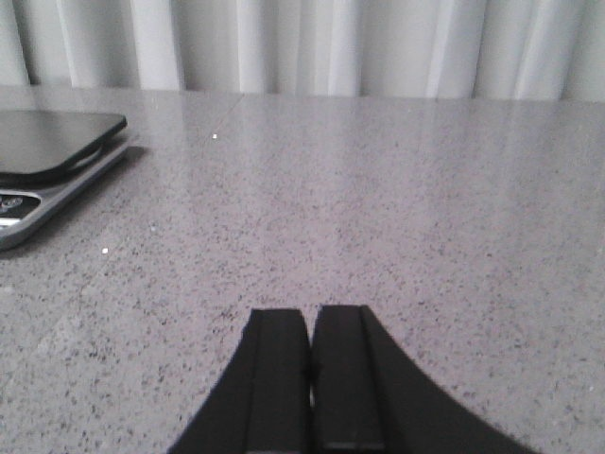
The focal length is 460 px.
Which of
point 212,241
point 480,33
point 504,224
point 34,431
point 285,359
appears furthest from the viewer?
point 480,33

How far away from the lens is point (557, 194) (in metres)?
0.385

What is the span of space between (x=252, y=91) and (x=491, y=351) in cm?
55.3

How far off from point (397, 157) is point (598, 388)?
28.7cm

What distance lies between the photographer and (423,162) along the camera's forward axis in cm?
44.6

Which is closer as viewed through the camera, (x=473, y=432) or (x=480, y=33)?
(x=473, y=432)

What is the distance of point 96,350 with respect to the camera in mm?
221

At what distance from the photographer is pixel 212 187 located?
38.8 centimetres

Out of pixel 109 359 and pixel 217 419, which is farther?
pixel 109 359

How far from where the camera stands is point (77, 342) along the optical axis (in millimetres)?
226

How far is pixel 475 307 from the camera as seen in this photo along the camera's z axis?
254 mm

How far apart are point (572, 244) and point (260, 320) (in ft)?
0.934

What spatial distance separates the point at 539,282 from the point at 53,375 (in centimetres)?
26.0

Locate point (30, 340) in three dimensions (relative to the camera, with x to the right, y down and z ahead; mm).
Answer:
(-130, 60, 226)

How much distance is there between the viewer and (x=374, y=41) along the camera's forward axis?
2.165ft

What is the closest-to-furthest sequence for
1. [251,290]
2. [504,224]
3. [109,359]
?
[109,359] → [251,290] → [504,224]

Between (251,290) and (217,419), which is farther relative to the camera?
(251,290)

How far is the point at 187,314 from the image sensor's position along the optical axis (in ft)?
0.804

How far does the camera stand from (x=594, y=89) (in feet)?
2.195

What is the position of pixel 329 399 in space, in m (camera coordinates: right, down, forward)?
(0.005, 0.031, 0.079)

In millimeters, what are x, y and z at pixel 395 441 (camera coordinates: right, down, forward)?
(14, 32, 67)

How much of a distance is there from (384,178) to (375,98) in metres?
0.292

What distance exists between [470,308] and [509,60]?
525 mm
